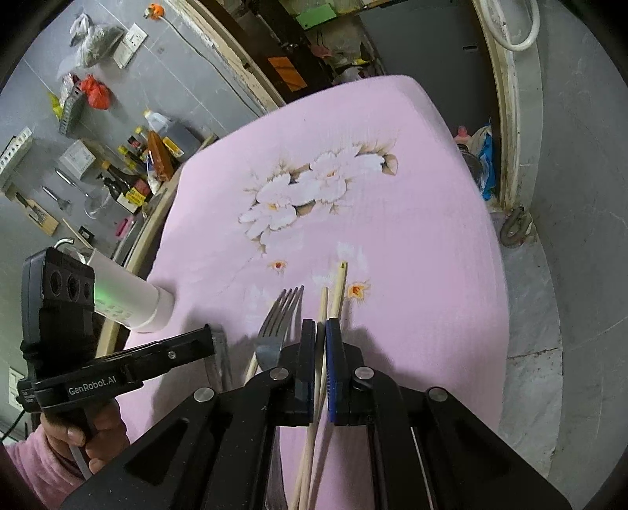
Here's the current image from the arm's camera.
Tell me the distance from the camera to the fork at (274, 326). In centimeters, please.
Roughly 15.7 cm

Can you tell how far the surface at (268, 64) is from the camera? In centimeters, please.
Roughly 56.9 cm

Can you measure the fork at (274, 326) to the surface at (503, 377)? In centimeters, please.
Roughly 14.7 cm

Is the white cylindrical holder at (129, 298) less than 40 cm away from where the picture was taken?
Yes

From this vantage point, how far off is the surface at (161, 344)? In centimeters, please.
Roughly 12.1 cm

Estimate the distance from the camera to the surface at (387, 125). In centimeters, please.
Roughly 22.3 cm

